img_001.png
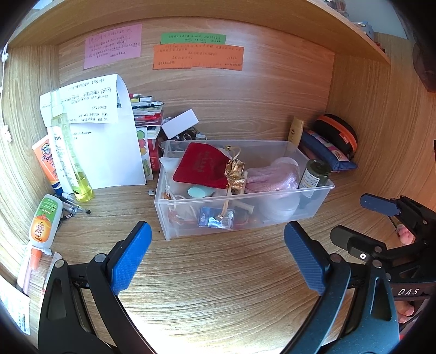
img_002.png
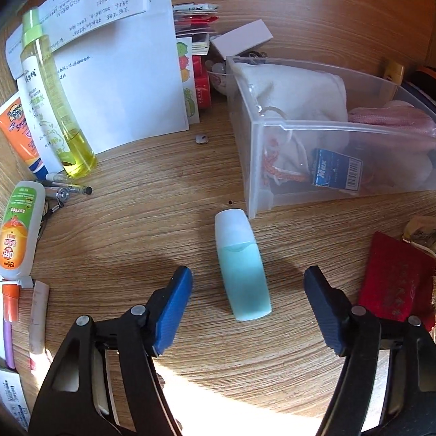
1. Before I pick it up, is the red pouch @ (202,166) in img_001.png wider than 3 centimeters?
Yes
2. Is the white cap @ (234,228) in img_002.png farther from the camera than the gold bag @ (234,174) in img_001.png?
No
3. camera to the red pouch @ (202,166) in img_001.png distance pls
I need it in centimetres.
Around 20.5 centimeters
